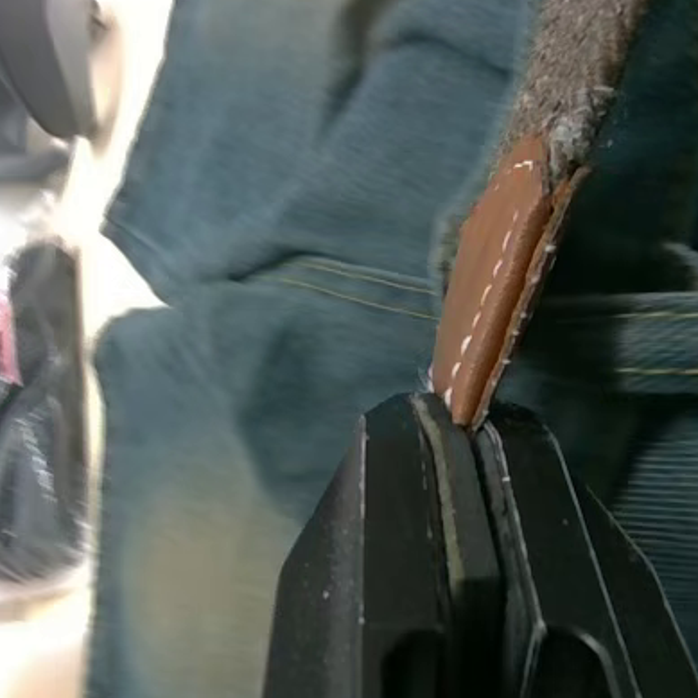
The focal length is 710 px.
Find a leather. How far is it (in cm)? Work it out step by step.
Position in the image: (512, 232)
Edges: (442, 395), (546, 152)
Apparent span = √((546 - 442)² + (395 - 152)²) = 264 px
Actual span ≈ 2.9 cm
Depth = focal length · actual span / apparent span = 710 · 2.9 / 264 = 7.8 cm
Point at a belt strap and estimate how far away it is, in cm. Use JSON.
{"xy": [591, 13], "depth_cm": 8.2}
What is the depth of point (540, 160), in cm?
7.6
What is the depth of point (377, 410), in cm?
8.1
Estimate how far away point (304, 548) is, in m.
0.069
